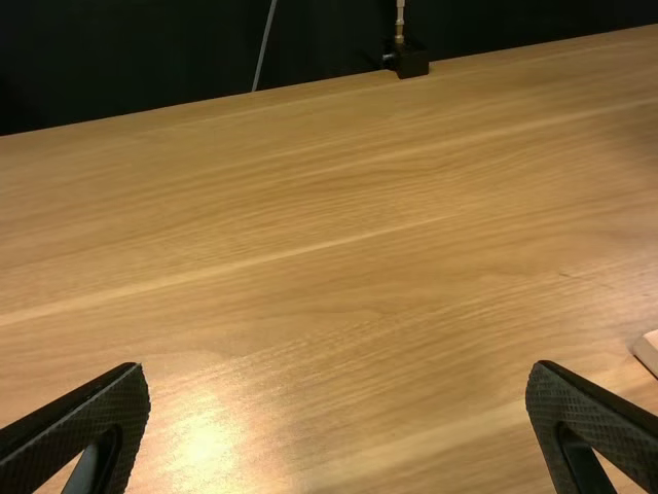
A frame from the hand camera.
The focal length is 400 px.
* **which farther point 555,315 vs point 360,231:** Point 360,231
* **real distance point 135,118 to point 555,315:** 54.1cm
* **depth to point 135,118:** 53.7cm
